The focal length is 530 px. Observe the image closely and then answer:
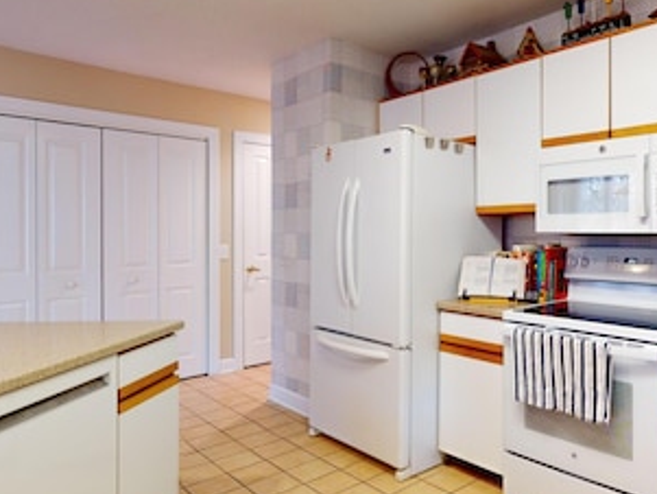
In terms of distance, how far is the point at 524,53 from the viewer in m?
2.76

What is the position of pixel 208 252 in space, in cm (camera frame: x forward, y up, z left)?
(514, -7, 95)

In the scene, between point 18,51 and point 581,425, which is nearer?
point 581,425

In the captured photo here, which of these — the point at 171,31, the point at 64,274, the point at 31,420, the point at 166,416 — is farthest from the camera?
the point at 64,274

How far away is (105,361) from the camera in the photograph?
78.1 inches

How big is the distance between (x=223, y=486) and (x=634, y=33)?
283cm

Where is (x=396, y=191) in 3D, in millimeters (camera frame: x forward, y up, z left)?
(2678, 275, -366)

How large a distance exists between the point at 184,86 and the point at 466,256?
3202 millimetres

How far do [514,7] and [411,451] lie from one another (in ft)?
8.09

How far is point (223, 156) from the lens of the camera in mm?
5215

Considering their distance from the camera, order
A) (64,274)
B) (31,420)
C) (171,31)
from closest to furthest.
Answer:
1. (31,420)
2. (171,31)
3. (64,274)

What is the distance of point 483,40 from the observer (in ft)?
10.9

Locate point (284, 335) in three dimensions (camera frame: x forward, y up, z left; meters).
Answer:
(3.99, -0.65, 0.25)

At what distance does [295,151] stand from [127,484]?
243 centimetres

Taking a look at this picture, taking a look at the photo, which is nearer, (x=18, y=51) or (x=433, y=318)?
(x=433, y=318)

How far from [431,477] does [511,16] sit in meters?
2.60

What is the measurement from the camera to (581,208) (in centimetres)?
220

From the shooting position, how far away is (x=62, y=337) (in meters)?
2.18

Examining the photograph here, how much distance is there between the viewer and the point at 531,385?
2.04 meters

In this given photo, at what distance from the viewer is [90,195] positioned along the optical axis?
4.70 m

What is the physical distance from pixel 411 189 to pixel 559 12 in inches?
53.0

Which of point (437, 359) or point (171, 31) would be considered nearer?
point (437, 359)

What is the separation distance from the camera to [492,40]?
3.26 metres
